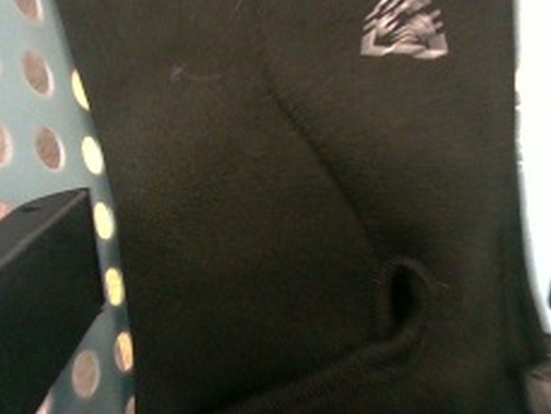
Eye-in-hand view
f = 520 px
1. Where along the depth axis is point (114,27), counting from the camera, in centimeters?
10.0 cm
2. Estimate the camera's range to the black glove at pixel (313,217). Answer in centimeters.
9.1 cm
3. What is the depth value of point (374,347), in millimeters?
90 mm
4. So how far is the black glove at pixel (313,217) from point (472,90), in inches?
1.5 in
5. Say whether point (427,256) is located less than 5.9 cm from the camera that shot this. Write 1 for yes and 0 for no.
0
